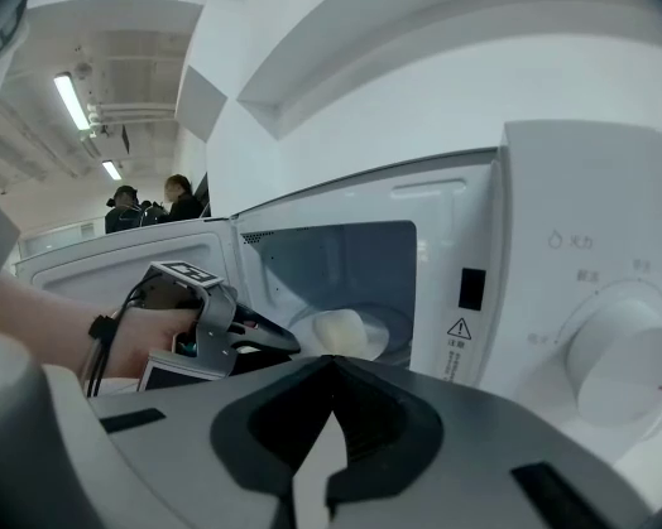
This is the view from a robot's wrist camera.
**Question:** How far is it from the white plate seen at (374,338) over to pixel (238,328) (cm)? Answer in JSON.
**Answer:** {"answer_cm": 17.2}

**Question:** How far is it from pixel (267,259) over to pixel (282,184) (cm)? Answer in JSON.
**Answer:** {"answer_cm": 44.4}

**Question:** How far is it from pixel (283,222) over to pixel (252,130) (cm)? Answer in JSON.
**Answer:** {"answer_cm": 63.9}

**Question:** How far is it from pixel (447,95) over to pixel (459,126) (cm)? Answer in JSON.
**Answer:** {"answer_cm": 7.1}

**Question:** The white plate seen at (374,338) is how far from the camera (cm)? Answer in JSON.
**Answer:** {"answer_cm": 24.8}

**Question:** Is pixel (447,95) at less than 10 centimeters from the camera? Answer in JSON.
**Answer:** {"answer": false}

